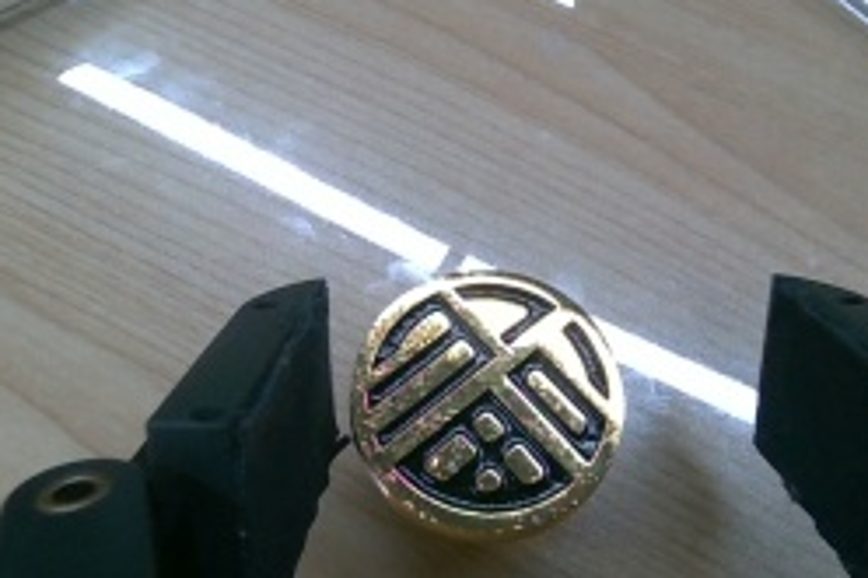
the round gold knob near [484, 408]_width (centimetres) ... 3
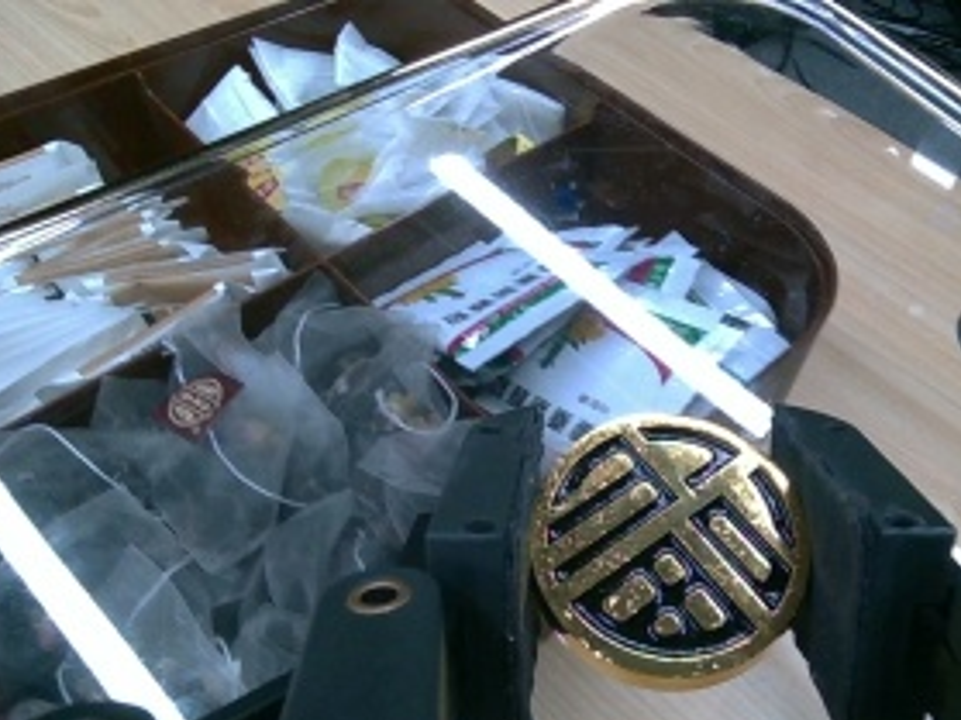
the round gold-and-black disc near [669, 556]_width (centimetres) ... 3
